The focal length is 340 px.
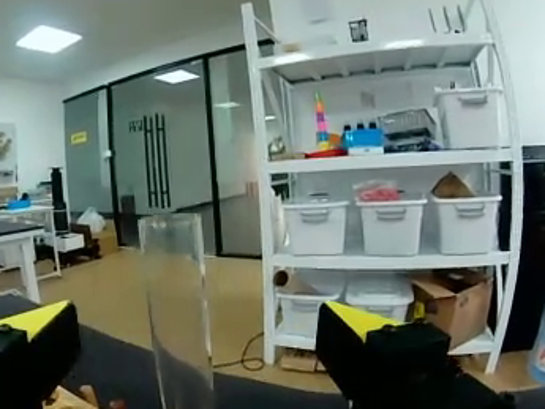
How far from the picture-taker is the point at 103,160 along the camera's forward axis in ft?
13.391

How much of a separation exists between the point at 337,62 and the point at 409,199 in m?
0.710

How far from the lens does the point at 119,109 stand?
154.50 inches

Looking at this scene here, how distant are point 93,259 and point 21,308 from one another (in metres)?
3.486

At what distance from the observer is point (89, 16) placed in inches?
105.23

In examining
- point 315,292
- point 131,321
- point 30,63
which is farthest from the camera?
point 30,63

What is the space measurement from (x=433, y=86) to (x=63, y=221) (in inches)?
152.25

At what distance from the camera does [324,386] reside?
1.382 m

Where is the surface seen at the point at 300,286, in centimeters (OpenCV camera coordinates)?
(14.7, 39.9, 160.3)

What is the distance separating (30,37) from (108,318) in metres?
3.115

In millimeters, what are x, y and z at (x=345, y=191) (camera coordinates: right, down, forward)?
(404, -67, 1823)

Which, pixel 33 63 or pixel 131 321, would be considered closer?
pixel 131 321

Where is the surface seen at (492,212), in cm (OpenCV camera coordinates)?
(88.9, 4.3, 112.8)

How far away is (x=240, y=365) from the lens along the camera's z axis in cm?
158.8

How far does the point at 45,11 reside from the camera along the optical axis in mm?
2327

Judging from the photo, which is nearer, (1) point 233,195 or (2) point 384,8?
(2) point 384,8

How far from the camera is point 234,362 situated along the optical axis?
1.625 meters

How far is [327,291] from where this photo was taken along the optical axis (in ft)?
5.020

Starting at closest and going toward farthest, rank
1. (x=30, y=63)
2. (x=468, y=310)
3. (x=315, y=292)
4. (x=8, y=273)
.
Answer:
(x=468, y=310), (x=315, y=292), (x=8, y=273), (x=30, y=63)

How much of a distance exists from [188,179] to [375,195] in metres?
2.768

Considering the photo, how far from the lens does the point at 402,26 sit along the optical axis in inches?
62.21

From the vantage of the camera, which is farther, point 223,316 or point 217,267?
point 217,267

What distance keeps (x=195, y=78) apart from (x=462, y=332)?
135.89 inches
